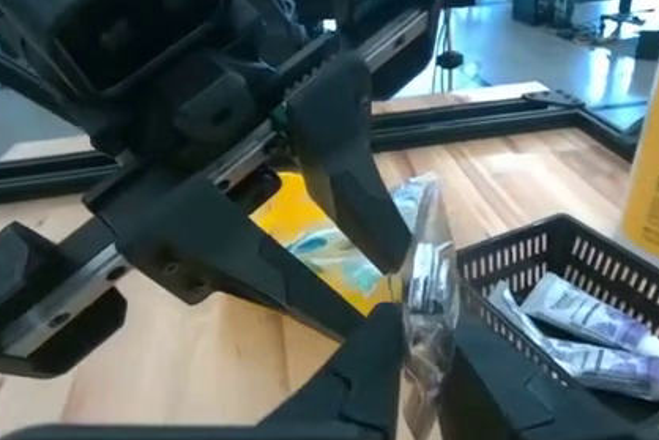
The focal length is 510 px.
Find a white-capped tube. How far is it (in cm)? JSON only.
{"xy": [560, 305], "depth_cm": 34.8}
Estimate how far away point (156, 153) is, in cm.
14.8
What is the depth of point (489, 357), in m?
0.08
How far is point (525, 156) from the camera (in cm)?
58.3
